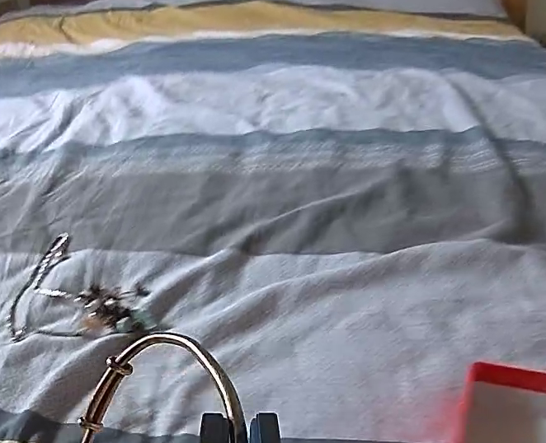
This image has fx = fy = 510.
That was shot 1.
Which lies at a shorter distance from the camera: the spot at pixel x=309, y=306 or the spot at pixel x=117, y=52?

the spot at pixel x=309, y=306

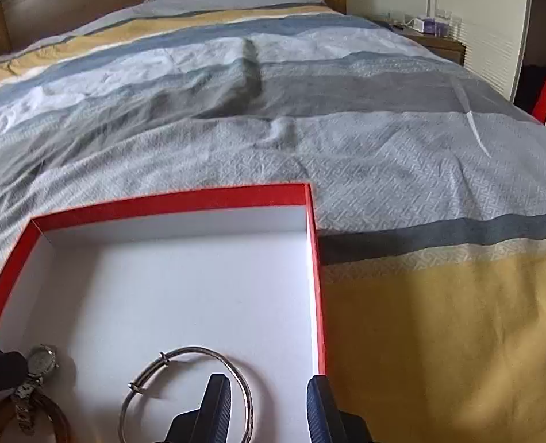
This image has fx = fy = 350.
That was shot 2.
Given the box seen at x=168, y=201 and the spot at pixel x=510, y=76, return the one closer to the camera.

the box seen at x=168, y=201

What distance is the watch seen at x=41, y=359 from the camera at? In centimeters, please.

17.0cm

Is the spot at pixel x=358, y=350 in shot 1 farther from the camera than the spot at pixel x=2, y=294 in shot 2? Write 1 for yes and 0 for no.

1

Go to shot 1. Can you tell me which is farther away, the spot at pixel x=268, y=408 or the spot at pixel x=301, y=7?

the spot at pixel x=301, y=7

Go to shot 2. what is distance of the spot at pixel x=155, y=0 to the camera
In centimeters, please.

130.5cm

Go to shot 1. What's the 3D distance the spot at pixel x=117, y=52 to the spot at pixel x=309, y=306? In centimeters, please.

105.0cm

